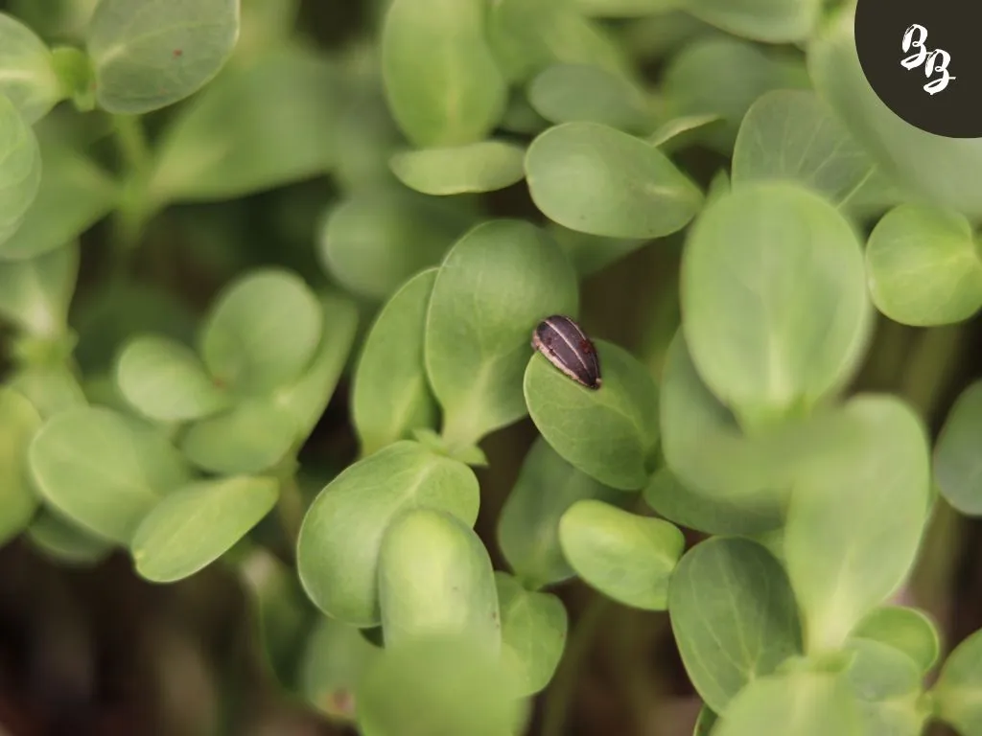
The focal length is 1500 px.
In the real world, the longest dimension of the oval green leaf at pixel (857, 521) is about 2.5 cm.
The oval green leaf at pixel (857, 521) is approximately 1.3 cm in width.
